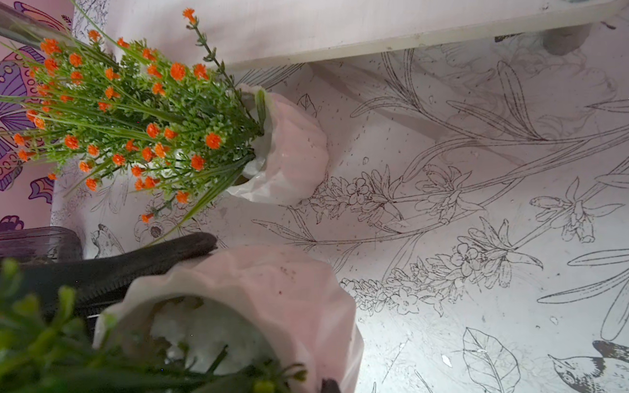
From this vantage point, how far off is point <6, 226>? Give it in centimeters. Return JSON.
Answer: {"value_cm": 61.7}
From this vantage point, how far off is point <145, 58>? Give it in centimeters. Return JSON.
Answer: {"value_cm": 20.9}
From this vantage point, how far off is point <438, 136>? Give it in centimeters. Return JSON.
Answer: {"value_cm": 26.6}
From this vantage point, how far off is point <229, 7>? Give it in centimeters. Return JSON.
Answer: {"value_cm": 30.8}
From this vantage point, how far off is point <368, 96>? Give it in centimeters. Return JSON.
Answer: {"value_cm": 30.0}
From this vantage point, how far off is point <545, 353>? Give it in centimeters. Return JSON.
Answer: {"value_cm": 21.6}
